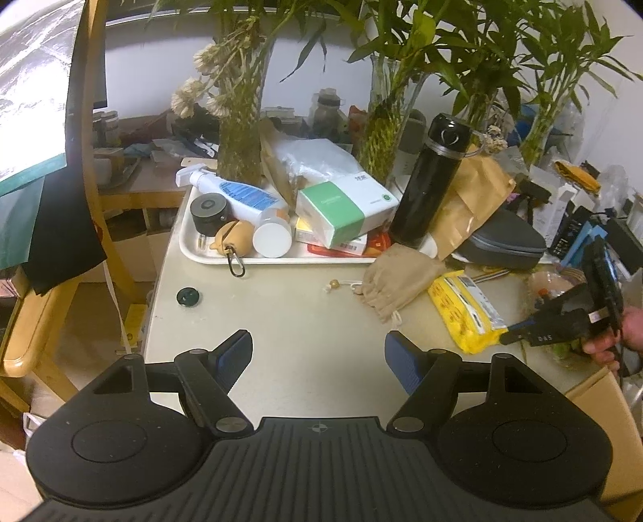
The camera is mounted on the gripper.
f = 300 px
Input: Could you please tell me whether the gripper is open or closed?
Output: The gripper is open.
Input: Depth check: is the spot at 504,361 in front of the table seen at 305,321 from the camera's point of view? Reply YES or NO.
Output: YES.
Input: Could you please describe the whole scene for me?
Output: A cluttered pale tabletop holds a white tray with a tube, a carton and other small items, along with a dark bottle, a tan drawstring pouch and a yellow packet. Glass vases of leafy stems stand behind them, and wooden furniture is visible on the left. A black gripper fills the bottom of the view, and a hand holds a black device at the right edge.
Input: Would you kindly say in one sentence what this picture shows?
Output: The picture shows a black gripper facing a messy table covered with household items, with vases of green plants at the back.
